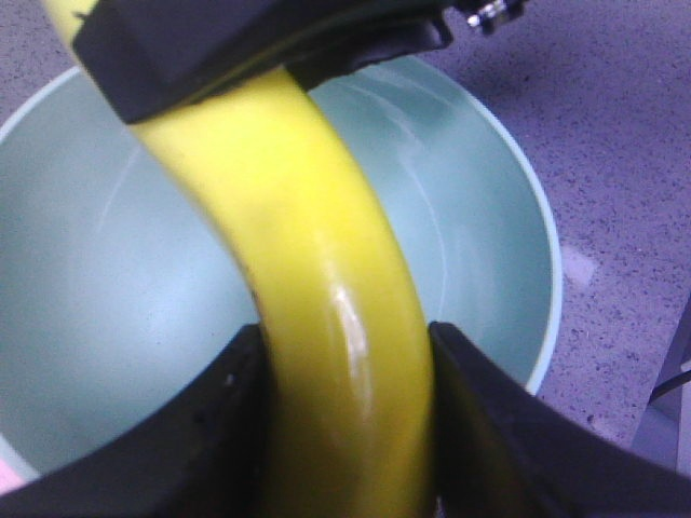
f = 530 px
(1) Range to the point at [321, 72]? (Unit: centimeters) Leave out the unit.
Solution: 14.5
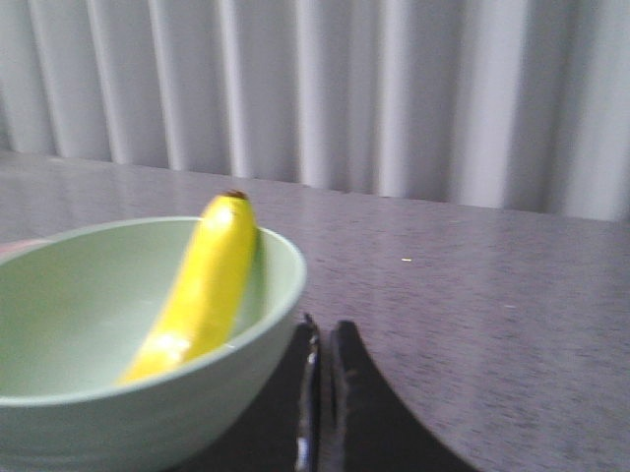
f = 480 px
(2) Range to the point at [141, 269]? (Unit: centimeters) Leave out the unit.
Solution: 34.2
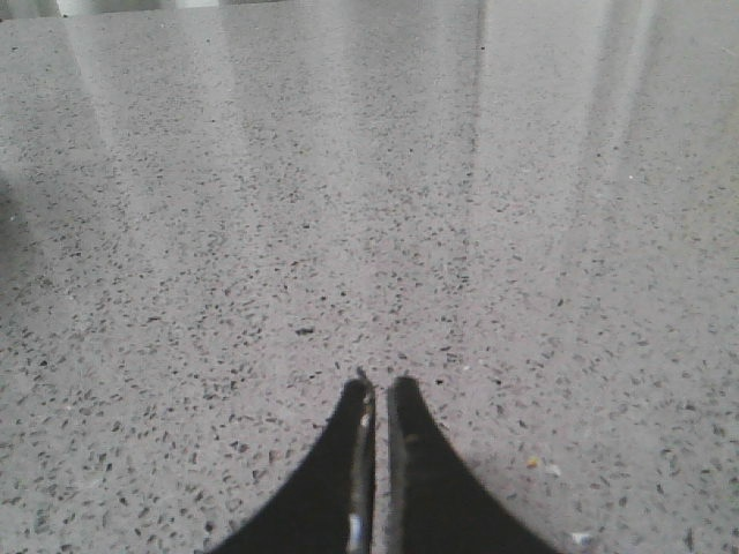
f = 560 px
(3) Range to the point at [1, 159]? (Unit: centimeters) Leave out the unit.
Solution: 31.2
